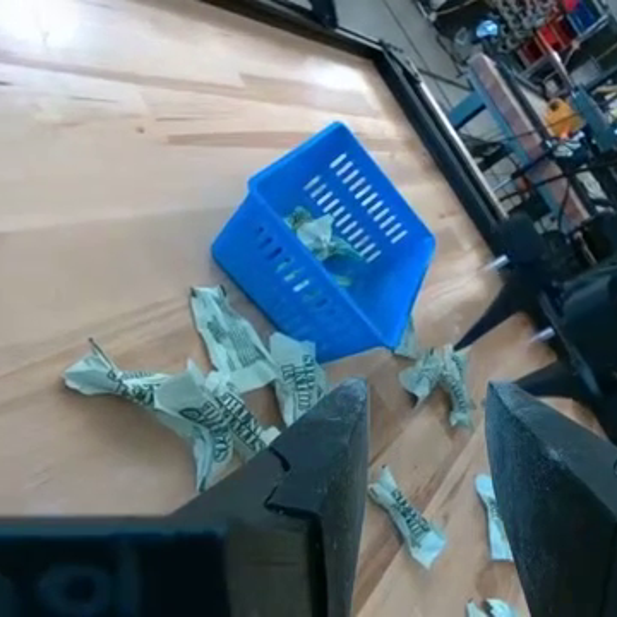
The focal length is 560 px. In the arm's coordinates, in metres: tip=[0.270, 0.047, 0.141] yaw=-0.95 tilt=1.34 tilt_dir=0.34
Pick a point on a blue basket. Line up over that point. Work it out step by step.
Blue basket: pixel (324, 179)
Going straight down, the gripper lands at: (61, 611)
Offset right in the picture ≈ 0.043 m
Offset up in the picture ≈ 0.299 m
Picture right, in the arm's axes = (cos(yaw), sin(yaw)) = (cos(-0.95), sin(-0.95)) = (0.582, -0.813)
Picture up, in the arm's axes = (-sin(yaw), cos(yaw)) = (0.813, 0.582)
Move = offset right × picture right + offset up × picture up = 0.043 × (0.582, -0.813) + 0.299 × (0.813, 0.582) = (0.268, 0.139) m
Goal = tip + move = (0.270, 0.047) + (0.268, 0.139) = (0.538, 0.186) m
Length of the move = √(0.268² + 0.139²) = 0.302 m
Lined up to begin with (within 0.02 m)? 0.302 ≥ 0.02, so no
